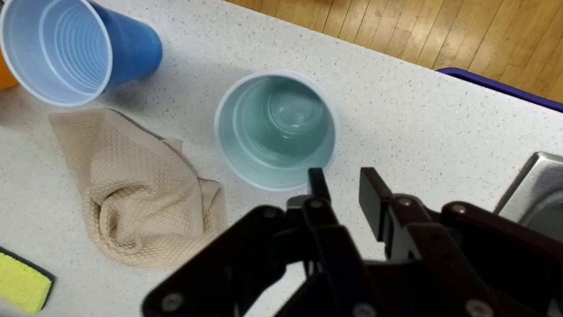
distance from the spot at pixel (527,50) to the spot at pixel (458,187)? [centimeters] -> 93.9
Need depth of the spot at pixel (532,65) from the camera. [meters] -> 1.032
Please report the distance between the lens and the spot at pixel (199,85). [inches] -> 14.4
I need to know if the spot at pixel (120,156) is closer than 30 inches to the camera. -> Yep.
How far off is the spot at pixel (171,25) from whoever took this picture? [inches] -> 13.7
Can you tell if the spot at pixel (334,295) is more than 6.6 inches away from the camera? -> Nope.
